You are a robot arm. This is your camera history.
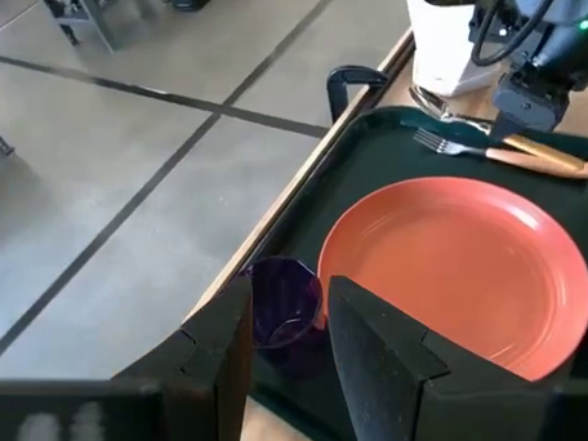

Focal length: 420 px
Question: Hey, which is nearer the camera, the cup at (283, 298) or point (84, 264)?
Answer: The cup at (283, 298) is closer.

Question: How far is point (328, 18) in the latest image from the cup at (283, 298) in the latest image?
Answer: Approximately 2.6 m.

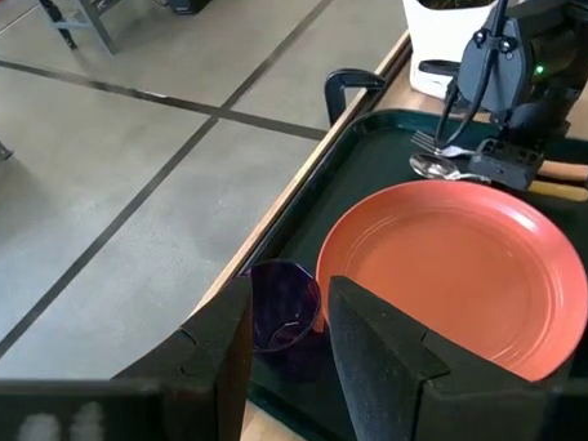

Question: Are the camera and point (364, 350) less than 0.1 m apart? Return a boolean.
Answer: True

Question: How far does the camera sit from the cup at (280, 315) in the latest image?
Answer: About 0.4 m.

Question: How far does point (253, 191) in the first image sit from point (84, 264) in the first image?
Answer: 0.8 m or so.

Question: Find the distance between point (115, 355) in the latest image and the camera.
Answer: About 1.5 m.

